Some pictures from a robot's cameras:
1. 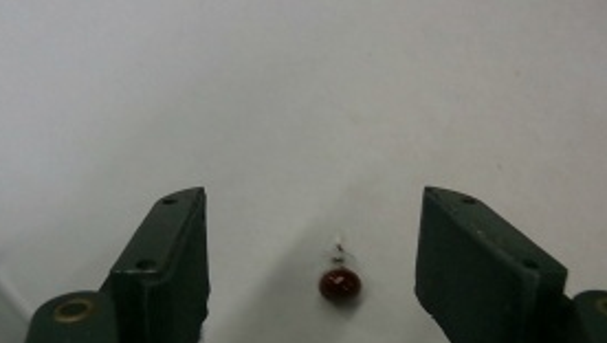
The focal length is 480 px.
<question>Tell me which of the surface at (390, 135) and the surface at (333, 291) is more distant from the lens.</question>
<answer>the surface at (390, 135)</answer>
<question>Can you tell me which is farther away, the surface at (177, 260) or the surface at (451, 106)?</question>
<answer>the surface at (451, 106)</answer>
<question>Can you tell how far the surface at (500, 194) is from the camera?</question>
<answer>0.153 meters</answer>
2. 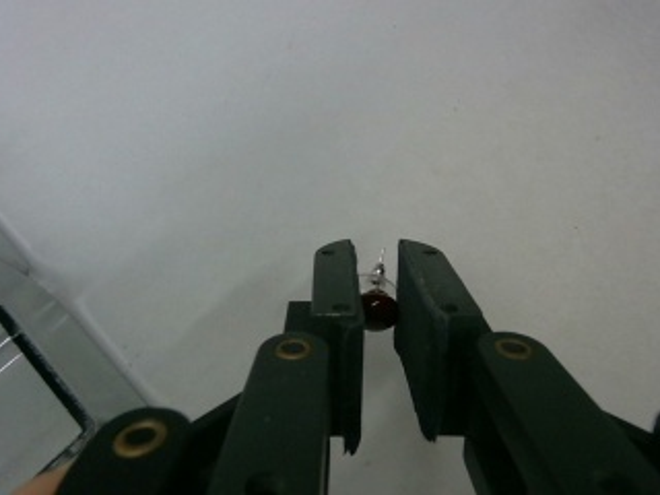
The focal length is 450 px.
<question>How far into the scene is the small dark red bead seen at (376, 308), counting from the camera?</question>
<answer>0.095 meters</answer>
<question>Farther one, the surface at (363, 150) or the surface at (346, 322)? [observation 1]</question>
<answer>the surface at (363, 150)</answer>
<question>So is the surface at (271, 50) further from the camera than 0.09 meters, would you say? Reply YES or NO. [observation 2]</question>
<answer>YES</answer>
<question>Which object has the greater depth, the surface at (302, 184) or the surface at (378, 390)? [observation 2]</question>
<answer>the surface at (302, 184)</answer>
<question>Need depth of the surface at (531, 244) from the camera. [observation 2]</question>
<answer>0.144 meters</answer>
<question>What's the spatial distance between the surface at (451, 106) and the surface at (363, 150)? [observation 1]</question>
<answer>0.036 meters</answer>
